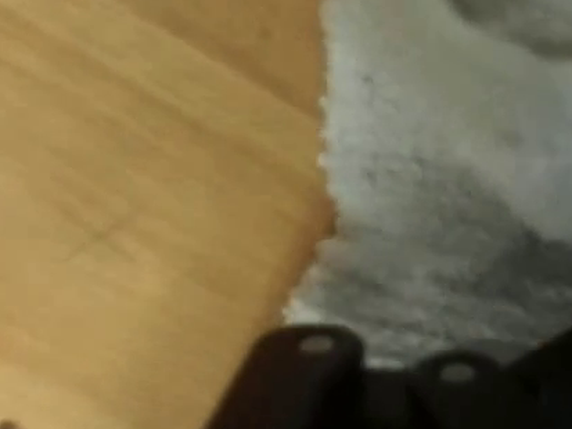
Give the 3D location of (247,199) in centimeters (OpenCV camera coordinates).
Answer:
(-0.6, -0.2, 17.1)

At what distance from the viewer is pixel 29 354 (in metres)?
0.18

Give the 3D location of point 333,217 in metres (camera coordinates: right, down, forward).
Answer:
(0.008, 0.001, 0.171)

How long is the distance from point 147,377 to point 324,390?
0.07m

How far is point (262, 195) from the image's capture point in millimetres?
171

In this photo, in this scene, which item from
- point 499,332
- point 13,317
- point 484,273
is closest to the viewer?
point 499,332

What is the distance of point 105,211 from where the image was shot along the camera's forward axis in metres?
0.17

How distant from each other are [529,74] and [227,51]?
0.163 ft

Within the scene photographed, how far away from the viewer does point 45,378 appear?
185 mm

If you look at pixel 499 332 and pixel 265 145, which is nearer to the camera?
pixel 499 332

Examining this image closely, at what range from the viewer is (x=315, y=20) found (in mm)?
159

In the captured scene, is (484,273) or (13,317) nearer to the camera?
(484,273)

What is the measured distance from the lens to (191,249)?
0.17 m

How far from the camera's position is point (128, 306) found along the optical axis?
17.9cm

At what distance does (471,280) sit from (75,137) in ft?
0.21

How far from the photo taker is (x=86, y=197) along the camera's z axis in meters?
0.17

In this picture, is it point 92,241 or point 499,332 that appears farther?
point 92,241

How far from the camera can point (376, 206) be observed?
163 mm

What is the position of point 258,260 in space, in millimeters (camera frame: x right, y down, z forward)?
(-4, 8, 175)

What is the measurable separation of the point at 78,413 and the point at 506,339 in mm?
86

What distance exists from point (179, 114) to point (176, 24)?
14 mm

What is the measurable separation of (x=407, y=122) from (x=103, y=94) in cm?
4.7

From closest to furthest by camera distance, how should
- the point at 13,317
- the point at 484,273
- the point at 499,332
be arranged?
the point at 499,332, the point at 484,273, the point at 13,317
